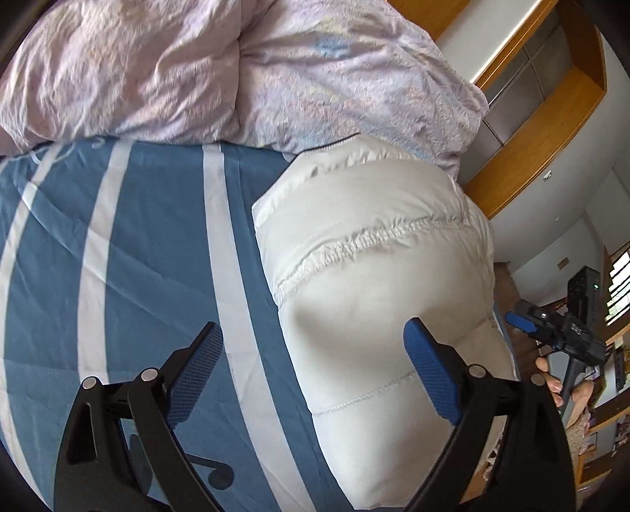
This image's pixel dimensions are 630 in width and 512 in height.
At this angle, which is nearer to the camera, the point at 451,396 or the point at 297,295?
the point at 451,396

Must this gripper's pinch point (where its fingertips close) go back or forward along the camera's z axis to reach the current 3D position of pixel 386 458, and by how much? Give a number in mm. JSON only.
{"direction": "back", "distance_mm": 35}

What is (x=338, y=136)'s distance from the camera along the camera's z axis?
350 mm

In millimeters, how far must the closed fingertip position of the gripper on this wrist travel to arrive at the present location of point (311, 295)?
34

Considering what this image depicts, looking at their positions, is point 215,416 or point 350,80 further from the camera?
point 350,80

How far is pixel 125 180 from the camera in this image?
0.677ft

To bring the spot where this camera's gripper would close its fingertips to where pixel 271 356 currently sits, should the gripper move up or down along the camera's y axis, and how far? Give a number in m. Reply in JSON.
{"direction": "down", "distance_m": 0.051}

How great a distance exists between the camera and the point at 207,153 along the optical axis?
28.8 centimetres

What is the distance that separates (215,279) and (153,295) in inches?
2.38

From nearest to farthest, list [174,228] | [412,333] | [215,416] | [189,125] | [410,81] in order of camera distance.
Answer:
[412,333], [215,416], [174,228], [189,125], [410,81]

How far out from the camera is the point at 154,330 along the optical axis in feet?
0.52

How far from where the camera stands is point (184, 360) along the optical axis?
7.5 centimetres

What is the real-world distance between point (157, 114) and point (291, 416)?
36.3 cm

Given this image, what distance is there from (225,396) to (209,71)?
1.163ft

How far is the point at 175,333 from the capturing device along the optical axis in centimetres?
16.5

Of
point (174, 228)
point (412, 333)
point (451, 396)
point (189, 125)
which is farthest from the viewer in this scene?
point (189, 125)

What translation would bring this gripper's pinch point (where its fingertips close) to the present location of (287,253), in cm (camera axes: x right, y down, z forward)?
(-2.0, -3.7, 5.3)

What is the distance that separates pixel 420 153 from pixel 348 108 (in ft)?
0.59

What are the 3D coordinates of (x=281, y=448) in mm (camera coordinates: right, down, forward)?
(-26, 156, 150)

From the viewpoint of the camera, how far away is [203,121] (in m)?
0.26

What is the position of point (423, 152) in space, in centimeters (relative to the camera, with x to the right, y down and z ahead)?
(21.3, -20.3, 40.8)

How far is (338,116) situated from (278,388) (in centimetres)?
36.4

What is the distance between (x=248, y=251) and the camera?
0.24 metres

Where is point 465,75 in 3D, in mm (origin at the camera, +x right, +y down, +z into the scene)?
(408, -488, 416)

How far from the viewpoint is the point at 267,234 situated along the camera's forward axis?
209 millimetres

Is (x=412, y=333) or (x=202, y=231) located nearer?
(x=412, y=333)

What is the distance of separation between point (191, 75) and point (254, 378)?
0.34 metres
